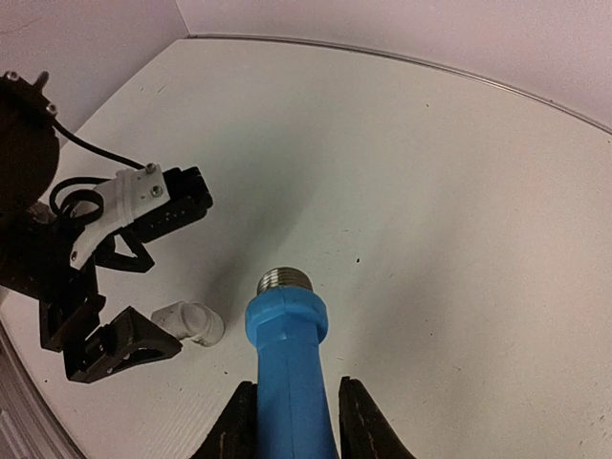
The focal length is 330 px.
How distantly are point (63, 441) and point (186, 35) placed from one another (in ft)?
2.964

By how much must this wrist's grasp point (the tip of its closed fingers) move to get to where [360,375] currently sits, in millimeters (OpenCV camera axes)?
(50, 74, 169)

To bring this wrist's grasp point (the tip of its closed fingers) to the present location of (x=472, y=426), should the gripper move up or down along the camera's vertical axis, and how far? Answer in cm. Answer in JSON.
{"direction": "down", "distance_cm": 11.5}

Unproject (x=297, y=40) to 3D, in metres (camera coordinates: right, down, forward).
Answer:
(-0.003, -0.382, 0.592)

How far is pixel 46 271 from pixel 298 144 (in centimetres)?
32.7

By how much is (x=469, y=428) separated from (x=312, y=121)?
40.1cm

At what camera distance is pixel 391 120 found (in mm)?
407

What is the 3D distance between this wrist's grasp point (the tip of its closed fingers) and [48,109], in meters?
0.150

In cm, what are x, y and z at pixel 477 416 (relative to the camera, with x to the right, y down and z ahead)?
(15.2, 15.9, 22.1)

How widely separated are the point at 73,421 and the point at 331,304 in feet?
1.081

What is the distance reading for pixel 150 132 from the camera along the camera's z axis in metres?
0.500

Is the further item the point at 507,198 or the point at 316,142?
the point at 316,142

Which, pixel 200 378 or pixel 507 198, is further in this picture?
pixel 507 198

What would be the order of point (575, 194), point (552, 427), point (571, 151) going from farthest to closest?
point (571, 151), point (575, 194), point (552, 427)

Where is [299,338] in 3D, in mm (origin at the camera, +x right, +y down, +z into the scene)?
(0, 30, 89)

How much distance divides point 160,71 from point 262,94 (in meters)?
0.313

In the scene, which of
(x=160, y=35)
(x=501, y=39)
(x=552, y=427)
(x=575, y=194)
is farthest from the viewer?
(x=160, y=35)

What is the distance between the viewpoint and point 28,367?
317mm

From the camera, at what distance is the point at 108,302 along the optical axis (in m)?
0.346

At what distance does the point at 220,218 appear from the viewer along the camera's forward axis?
37.6 centimetres

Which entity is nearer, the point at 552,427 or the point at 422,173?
the point at 552,427

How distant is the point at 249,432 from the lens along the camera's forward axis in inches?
2.60

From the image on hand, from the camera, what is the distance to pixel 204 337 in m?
0.286

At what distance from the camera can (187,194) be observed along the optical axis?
0.599 ft

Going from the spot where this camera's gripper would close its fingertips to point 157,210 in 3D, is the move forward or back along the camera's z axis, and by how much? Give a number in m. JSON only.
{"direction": "forward", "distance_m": 0.085}

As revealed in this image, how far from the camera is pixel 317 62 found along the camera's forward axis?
20.09 inches

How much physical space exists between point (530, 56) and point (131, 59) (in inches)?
32.02
